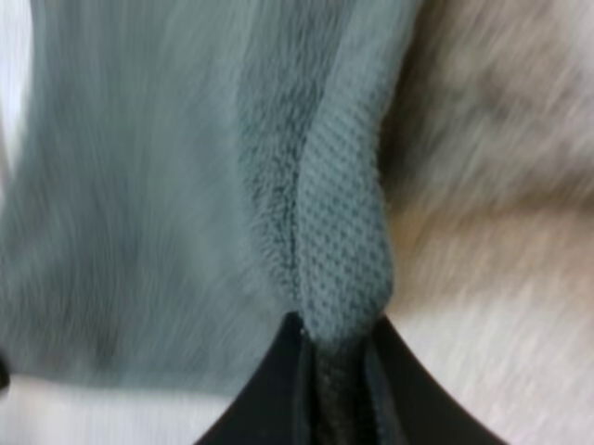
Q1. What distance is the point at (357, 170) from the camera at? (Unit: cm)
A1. approximately 12.1 cm

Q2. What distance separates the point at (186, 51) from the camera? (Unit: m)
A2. approximately 0.256 m

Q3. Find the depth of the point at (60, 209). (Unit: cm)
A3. approximately 34.9 cm

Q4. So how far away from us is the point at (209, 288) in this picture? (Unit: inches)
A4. approximately 10.8 in

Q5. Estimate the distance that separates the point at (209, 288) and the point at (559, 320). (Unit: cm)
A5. approximately 16.2 cm

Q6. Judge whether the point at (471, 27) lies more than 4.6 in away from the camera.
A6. yes

